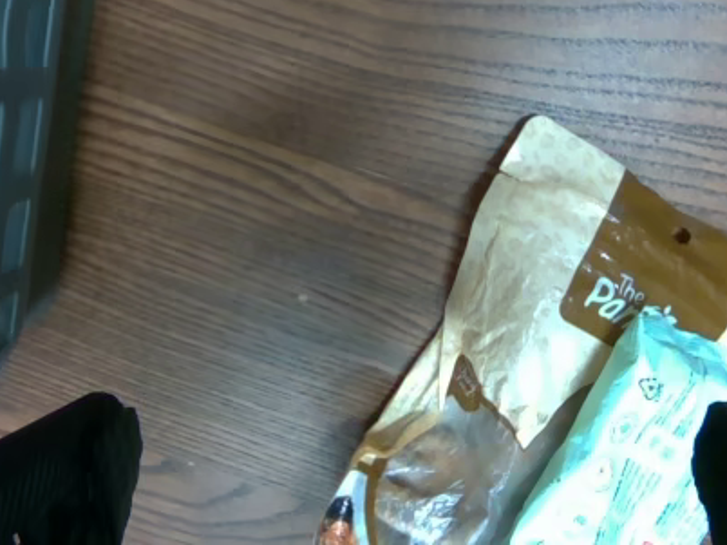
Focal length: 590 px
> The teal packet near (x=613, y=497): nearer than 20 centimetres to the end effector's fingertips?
yes
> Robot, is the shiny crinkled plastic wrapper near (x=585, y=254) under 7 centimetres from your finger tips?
no
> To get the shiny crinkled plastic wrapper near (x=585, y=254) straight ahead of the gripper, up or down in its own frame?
down
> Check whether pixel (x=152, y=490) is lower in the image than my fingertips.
yes
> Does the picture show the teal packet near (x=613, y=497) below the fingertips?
yes
